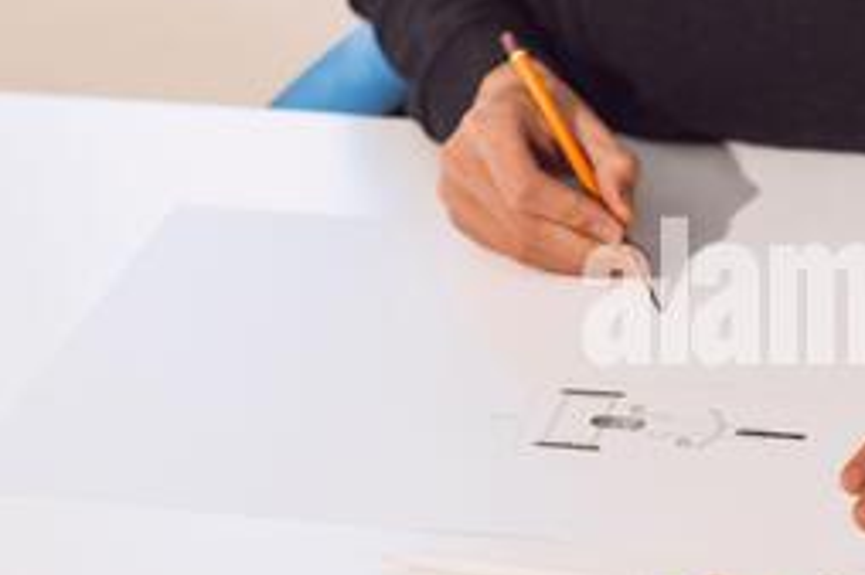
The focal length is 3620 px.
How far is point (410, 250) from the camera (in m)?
1.72
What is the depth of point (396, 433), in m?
1.55
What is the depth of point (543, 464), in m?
1.53
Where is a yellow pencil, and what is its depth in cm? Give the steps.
Location: (567, 141)
Edges: (505, 35), (658, 307)
Size in the image = sqrt((658 - 505)^2 + (307 - 35)^2) = 312 px
Actual size ≈ 15.0 cm
Depth = focal length * actual size / size in the image = 3620 * 15.0 / 312 = 174.0 cm
